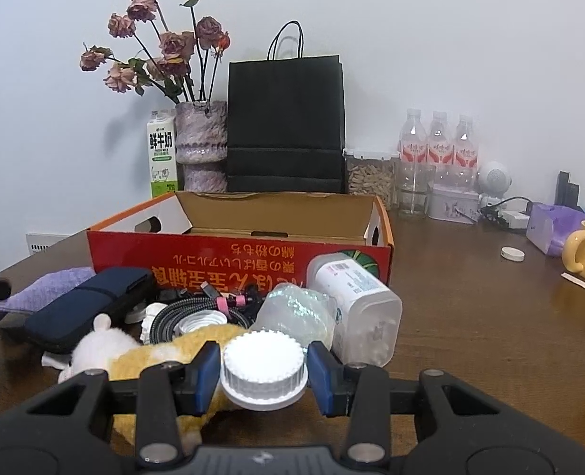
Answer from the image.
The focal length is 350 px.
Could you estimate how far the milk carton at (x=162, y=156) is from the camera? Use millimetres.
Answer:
The depth is 839 millimetres.
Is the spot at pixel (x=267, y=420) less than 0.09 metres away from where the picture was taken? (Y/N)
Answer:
N
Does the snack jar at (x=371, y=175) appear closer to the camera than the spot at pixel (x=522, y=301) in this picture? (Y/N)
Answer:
N
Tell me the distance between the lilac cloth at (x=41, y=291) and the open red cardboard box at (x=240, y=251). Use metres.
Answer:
About 0.204 metres, straight-line.
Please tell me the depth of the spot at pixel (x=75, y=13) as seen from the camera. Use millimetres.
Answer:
Around 862 millimetres.
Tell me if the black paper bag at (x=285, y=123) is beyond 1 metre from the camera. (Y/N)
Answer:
N
